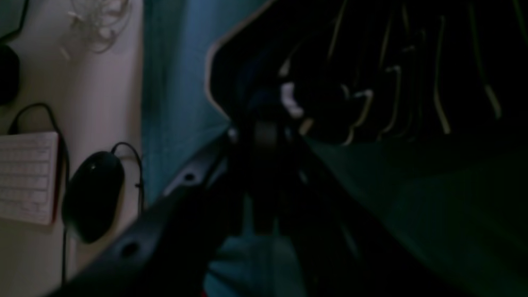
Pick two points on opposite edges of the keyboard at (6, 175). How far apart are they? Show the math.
Actual size: about 12.6 cm
Edge pixels: (4, 218), (9, 135)
Apparent size = sqrt((9 - 4)^2 + (218 - 135)^2) = 83 px
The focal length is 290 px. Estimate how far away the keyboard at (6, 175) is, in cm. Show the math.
Depth = focal length * actual size / apparent size = 290 * 12.6 / 83 = 44.0 cm
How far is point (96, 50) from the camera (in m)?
0.41
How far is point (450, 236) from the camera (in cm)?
18.9
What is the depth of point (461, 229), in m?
0.19
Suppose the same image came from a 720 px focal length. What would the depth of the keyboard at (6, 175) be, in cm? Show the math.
Depth = focal length * actual size / apparent size = 720 * 12.6 / 83 = 109.3 cm
